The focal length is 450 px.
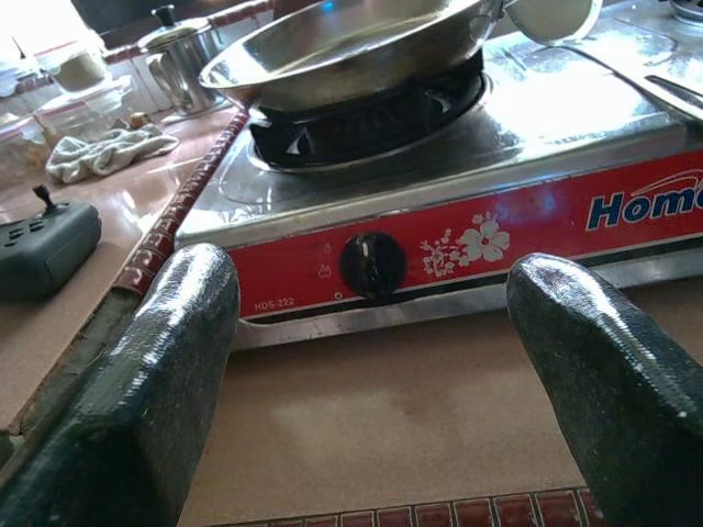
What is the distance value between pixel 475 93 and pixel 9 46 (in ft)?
2.19

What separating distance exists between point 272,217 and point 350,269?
0.201 ft

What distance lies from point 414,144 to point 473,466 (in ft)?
0.69

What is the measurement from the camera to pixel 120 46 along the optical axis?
685 millimetres

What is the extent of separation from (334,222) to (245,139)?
221 mm

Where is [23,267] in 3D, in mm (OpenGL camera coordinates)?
(-205, -4, -269)

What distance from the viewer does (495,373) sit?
0.27 meters

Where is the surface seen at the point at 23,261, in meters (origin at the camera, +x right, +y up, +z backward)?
(-0.204, 0.000, -0.268)

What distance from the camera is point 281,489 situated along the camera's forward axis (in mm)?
246

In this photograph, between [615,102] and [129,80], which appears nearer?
[615,102]

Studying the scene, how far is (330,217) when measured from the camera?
27.3 centimetres

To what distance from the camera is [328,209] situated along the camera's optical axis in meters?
0.27

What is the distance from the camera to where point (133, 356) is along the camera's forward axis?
63 millimetres

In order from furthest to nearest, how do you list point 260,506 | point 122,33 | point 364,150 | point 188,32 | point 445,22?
point 122,33 → point 188,32 → point 364,150 → point 445,22 → point 260,506

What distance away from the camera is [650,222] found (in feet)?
0.81

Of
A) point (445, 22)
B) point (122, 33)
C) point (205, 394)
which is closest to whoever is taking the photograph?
point (205, 394)

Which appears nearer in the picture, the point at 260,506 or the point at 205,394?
the point at 205,394

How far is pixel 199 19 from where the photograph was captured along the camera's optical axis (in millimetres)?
577

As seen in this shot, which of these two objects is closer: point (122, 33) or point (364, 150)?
point (364, 150)

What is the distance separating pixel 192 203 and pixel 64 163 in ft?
0.88

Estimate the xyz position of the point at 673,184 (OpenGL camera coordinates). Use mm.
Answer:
(173, 42, -241)

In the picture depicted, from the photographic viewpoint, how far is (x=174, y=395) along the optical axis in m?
0.07

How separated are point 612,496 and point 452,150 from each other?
0.816 ft
